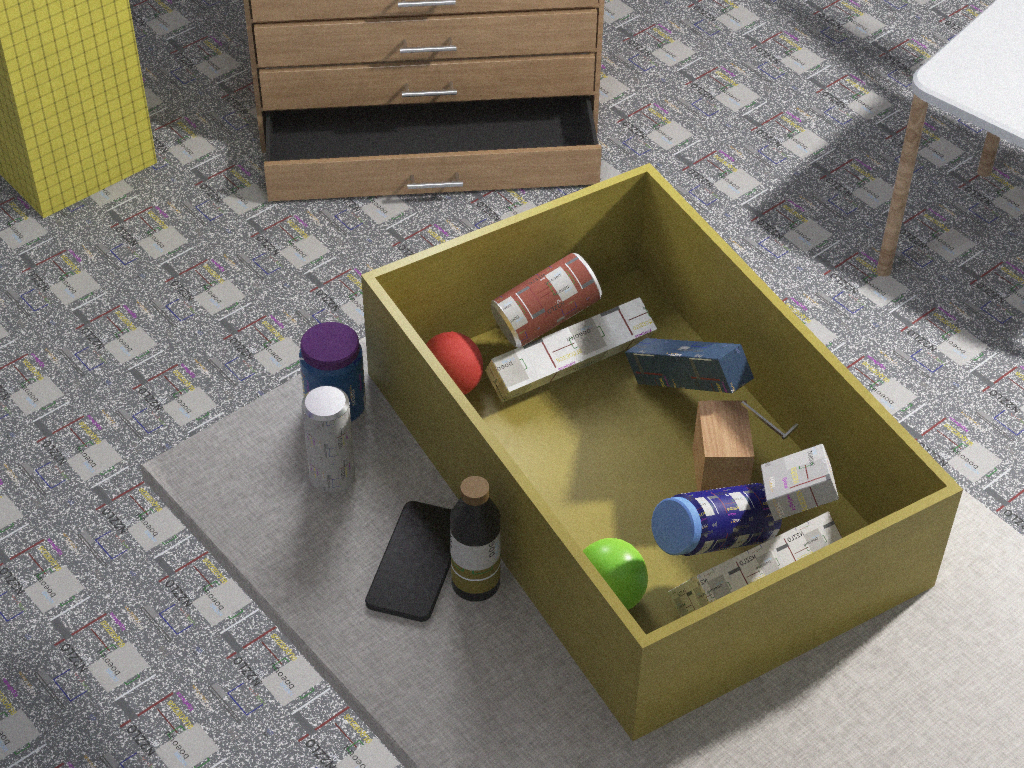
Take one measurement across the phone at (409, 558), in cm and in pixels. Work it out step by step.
Actual span ≈ 7.5 cm
Edge pixels: (386, 549), (446, 573)
Span in the image = √((446 - 386)² + (573 - 549)²) = 65 px
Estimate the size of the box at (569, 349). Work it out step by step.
Actual span ≈ 21.7 cm
Edge pixels: (491, 382), (649, 316)
Span in the image = √((649 - 491)² + (382 - 316)²) = 171 px
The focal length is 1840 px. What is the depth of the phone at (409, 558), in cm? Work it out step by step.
Depth = focal length × actual span / span in the image = 1840 × 7.5 / 65 = 212.3 cm
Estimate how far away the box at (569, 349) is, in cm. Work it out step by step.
Depth = focal length × actual span / span in the image = 1840 × 21.7 / 171 = 233.5 cm
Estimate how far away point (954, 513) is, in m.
1.958
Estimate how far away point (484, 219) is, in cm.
363.0
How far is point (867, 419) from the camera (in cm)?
202.6
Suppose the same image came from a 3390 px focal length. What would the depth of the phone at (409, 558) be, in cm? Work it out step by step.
Depth = focal length × actual span / span in the image = 3390 × 7.5 / 65 = 391.2 cm
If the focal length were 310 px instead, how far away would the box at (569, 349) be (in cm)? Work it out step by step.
Depth = focal length × actual span / span in the image = 310 × 21.7 / 171 = 39.3 cm
